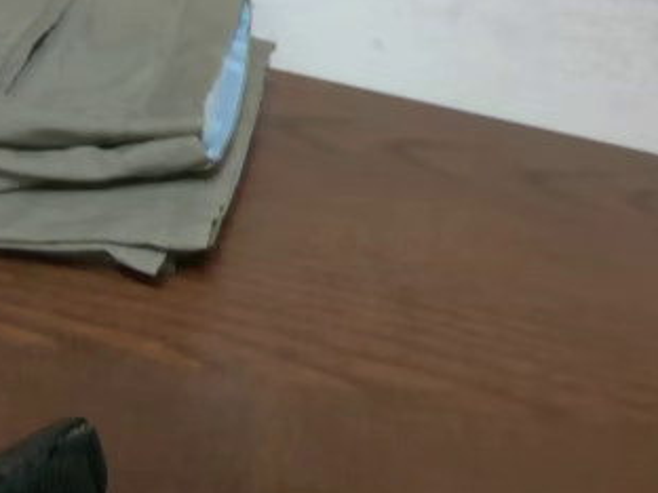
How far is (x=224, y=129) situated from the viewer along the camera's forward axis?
0.407 metres

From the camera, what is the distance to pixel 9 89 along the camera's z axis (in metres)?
0.423

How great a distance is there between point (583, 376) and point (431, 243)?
0.127m

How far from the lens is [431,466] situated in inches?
11.79

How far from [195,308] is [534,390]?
0.177 m

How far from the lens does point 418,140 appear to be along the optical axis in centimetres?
54.6

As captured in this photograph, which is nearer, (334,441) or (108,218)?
(334,441)

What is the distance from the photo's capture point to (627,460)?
31.9cm

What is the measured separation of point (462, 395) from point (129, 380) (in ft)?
0.502

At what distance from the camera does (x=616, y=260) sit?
45.8 centimetres

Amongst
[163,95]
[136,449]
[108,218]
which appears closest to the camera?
[136,449]

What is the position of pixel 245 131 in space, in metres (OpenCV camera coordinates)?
(-0.051, -0.074, 0.448)

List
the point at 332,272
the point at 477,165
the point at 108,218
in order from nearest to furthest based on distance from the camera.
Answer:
the point at 108,218 → the point at 332,272 → the point at 477,165

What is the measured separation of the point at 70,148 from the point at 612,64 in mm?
446

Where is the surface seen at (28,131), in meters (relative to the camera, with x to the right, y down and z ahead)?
(-0.149, -0.059, 0.366)

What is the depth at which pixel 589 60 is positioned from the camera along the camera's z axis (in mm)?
571

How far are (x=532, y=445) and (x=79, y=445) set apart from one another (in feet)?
0.866

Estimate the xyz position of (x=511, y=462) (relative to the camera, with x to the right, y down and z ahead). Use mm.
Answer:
(83, 98, 308)

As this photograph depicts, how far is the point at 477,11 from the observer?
1.829ft

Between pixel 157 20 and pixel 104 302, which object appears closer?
pixel 104 302

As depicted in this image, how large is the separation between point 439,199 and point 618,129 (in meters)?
0.241

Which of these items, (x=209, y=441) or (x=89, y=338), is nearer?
(x=209, y=441)

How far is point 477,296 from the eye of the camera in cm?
39.9
